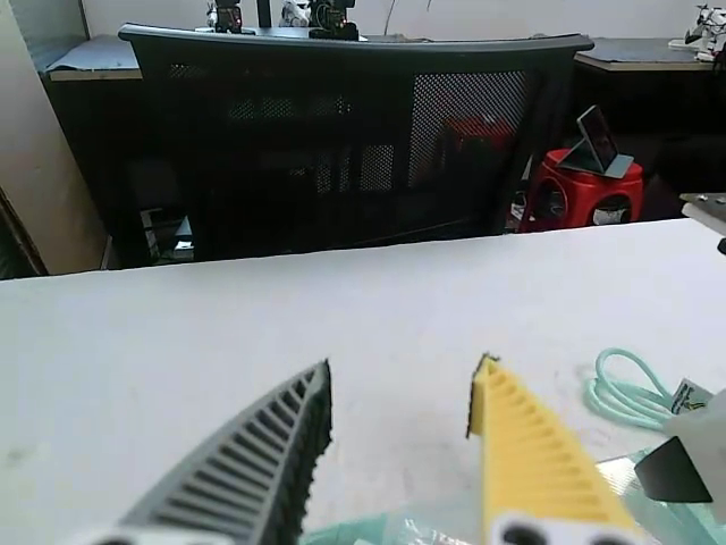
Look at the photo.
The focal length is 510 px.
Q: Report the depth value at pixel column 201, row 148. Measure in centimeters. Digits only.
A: 55.7
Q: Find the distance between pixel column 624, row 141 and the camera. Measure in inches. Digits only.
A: 74.6
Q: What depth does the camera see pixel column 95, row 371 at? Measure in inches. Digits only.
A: 14.1
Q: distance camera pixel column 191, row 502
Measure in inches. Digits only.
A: 3.3
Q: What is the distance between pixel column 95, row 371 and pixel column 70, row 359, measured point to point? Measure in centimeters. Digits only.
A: 2.7
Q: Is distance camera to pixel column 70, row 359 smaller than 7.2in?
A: No
